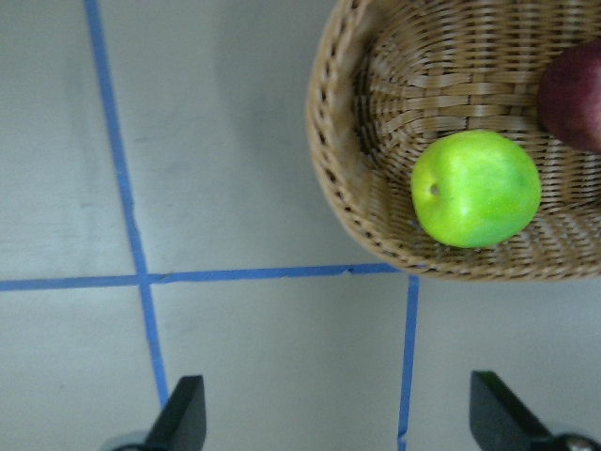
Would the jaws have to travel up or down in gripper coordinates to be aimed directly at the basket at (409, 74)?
It's up in the gripper's frame.
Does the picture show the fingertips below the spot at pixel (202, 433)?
No.
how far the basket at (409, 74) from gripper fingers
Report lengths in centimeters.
About 25.0 cm from the basket at (409, 74).
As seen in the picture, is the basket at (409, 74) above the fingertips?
Yes.
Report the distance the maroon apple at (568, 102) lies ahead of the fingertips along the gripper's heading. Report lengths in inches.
About 5.6 in.
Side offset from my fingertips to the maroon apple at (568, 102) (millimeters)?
Around 166 mm right.
